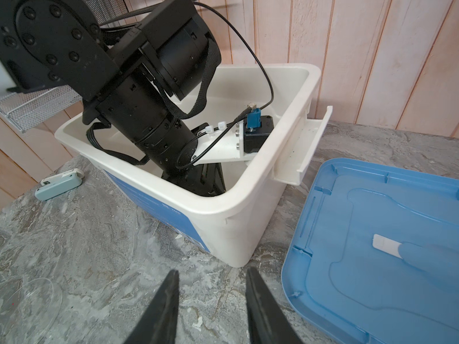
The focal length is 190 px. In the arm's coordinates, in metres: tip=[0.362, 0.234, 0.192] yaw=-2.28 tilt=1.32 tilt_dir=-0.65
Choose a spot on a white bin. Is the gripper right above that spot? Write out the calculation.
White bin: at (208, 213)
Spot straight below the gripper: below the picture
Gap right in the picture ≈ -0.002 m
Gap up in the picture ≈ 0.042 m
Picture right, in the arm's axes = (cos(yaw), sin(yaw)) = (cos(-2.28), sin(-2.28)) = (-0.651, -0.759)
Picture up, in the arm's axes = (-sin(yaw), cos(yaw)) = (0.759, -0.651)
Move = gap right × picture right + gap up × picture up = -0.002 × (-0.651, -0.759) + 0.042 × (0.759, -0.651) = (0.033, -0.026) m
Goal = tip + move = (0.362, 0.234) + (0.033, -0.026) = (0.395, 0.208) m
Distance to move = √(0.033² + (-0.026)²) = 0.042 m
Lined up (within 0.02 m)? 0.042 ≥ 0.02, so no
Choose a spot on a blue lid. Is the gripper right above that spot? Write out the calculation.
Blue lid: at (422, 294)
Spot straight below the gripper: below the picture
Gap right in the picture ≈ 0.187 m
Gap up in the picture ≈ 0.030 m
Picture right, in the arm's axes = (cos(yaw), sin(yaw)) = (cos(-2.28), sin(-2.28)) = (-0.651, -0.759)
Picture up, in the arm's axes = (-sin(yaw), cos(yaw)) = (0.759, -0.651)
Move = gap right × picture right + gap up × picture up = 0.187 × (-0.651, -0.759) + 0.030 × (0.759, -0.651) = (-0.099, -0.161) m
Goal = tip + move = (0.362, 0.234) + (-0.099, -0.161) = (0.263, 0.073) m
Distance to move = √((-0.099)² + (-0.161)²) = 0.189 m
Lined up (within 0.02 m)? 0.189 ≥ 0.02, so no
